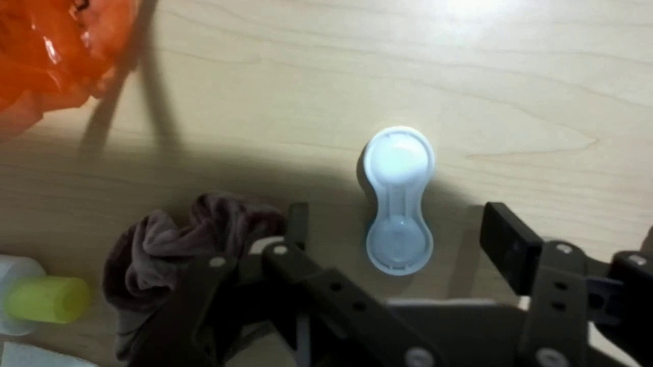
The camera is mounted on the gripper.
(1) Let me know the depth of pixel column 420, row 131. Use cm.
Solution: 16.9 cm or so.
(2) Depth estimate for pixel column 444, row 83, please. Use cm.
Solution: Approximately 16.4 cm.
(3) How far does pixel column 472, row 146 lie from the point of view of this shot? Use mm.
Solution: 168 mm from the camera.
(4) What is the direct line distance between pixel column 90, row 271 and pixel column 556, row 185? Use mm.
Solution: Around 237 mm, point to point.
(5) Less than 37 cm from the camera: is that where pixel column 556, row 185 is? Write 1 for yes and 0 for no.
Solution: 1
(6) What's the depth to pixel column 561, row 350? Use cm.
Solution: Close to 7.2 cm.
